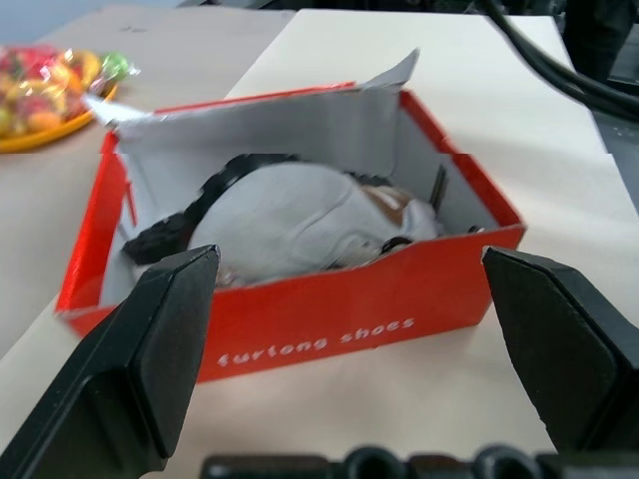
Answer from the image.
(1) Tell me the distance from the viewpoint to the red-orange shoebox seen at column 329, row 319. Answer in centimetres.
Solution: The depth is 18.7 cm.
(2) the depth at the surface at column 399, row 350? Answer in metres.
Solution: It's about 0.217 m away.
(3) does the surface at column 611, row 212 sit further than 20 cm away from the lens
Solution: Yes.
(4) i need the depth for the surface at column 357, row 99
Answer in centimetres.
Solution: About 26.1 cm.
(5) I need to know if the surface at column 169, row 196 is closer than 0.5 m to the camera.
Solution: Yes.
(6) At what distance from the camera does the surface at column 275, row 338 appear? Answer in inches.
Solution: Its depth is about 7.5 in.
